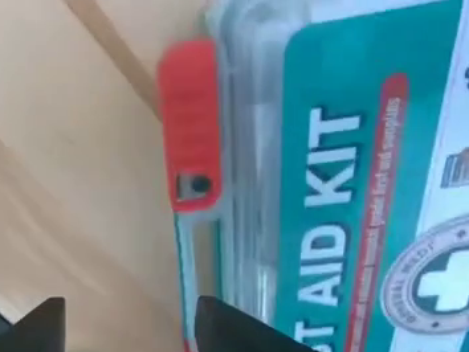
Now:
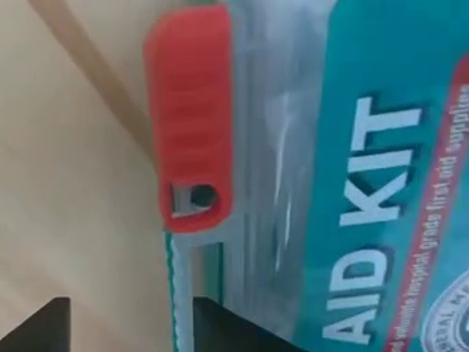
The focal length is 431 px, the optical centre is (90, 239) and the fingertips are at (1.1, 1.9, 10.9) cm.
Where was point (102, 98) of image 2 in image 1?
[140, 97]
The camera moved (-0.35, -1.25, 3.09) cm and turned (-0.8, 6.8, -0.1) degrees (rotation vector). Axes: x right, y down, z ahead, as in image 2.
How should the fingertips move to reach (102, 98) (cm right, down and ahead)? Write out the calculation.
In image 1: (140, 97)
Lens distortion: small
Without the rotation = (140, 97) rotated by (0.8, -6.8, 0.1) degrees = (89, 91)
Shift in x = 89 - 102 = -13 px
Pixels from centre = 89 - 90 = -1 px
Depth = (focal length * move right - pixels from centre * move ahead) / shift = (431 * (-0.35) - (-1) * 3.09) / (-13) = (-150.85 - (-3.09)) / (-13) = -147.76 / (-13) = 11.4 cm
Right of the camera = (x - centre x) * depth / focal length = (102 - 90) * 11.4 / 431 = 0.3 cm
Down from the camera = (y - centre y) * depth / focal length = (98 - 239) * 11.4 / 431 = -3.7 cm
Offset = (right, down, depth) - fingertips = (0.3, -3.7, 11.4) - (1.1, 1.9, 10.9) = (-0.8, -5.6, 0.5) cm
Between the fingers? no
